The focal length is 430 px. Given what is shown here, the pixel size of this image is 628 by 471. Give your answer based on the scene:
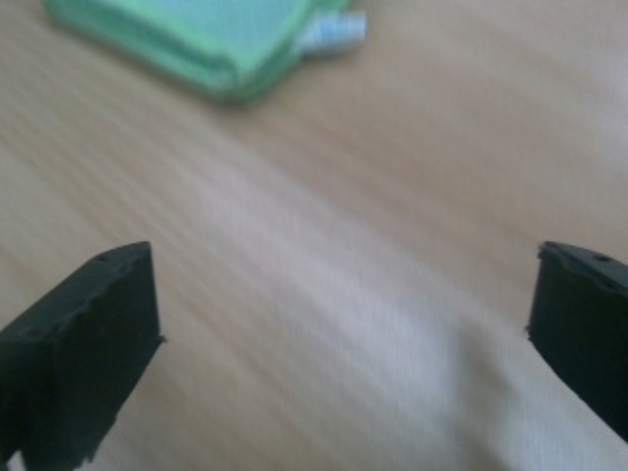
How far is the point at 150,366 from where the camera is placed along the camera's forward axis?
0.391 ft

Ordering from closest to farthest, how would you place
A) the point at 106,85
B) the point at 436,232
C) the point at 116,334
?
the point at 116,334, the point at 436,232, the point at 106,85

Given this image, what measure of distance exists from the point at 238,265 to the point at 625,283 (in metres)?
0.10

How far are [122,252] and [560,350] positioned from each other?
9.0cm

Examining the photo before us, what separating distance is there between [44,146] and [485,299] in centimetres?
16.3

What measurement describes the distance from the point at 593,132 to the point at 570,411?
0.10 metres

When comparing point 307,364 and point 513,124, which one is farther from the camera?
point 513,124

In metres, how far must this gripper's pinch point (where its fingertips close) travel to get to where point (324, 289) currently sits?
0.02

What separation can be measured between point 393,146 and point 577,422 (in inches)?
3.85

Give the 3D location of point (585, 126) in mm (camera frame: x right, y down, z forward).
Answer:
(96, -39, 152)

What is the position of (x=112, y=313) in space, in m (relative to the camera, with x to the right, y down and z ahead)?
(-0.035, 0.014, 0.074)

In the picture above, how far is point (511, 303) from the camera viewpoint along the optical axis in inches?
4.89

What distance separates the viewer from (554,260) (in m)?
0.09

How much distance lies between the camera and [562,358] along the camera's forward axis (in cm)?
8.5

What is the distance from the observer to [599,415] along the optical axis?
7.7cm

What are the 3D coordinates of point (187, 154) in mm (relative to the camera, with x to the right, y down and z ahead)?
(-46, -29, 153)

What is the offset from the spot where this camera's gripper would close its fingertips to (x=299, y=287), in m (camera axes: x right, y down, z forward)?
(-0.011, 0.009, 0.016)

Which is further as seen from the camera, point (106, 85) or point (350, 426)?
point (106, 85)

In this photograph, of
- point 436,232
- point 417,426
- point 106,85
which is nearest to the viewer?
point 417,426

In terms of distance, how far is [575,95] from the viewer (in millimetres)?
159

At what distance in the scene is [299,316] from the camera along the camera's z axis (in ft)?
0.41

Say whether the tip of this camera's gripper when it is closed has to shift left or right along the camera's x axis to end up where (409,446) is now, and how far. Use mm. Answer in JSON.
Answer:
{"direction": "right", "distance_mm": 18}

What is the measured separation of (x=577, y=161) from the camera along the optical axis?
0.477 ft

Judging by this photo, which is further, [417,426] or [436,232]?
[436,232]

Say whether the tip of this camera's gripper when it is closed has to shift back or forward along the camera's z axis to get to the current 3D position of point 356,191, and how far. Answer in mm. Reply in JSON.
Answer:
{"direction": "forward", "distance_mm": 31}

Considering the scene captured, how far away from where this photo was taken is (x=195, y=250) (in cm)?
13.5

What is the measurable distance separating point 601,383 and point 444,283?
0.178 ft
